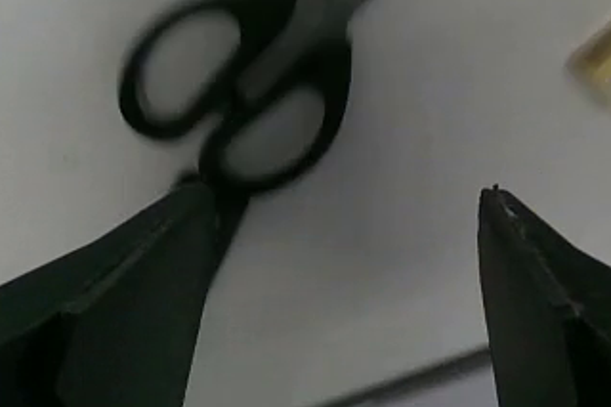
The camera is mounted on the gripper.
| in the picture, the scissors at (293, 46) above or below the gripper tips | above |
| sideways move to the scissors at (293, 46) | left: 1.7 cm |
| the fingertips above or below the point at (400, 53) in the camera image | below |
